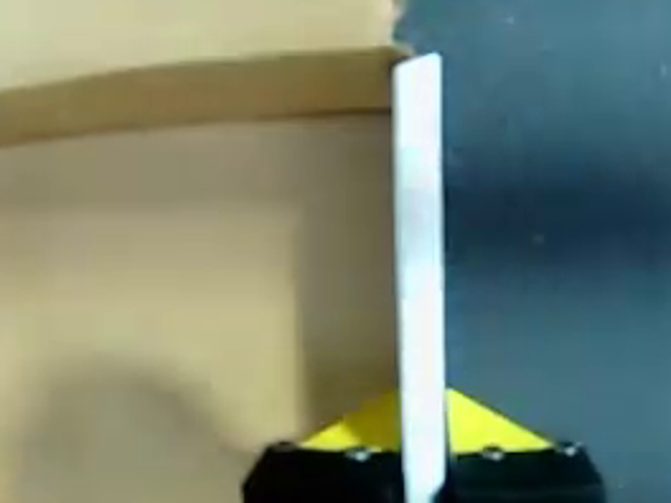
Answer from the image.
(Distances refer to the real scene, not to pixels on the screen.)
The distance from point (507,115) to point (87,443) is 5.2 inches.
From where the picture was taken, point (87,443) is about 4.9 inches away.
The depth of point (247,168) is 4.3 inches.
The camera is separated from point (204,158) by 4.4 inches.
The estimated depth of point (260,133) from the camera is 4.3 inches.
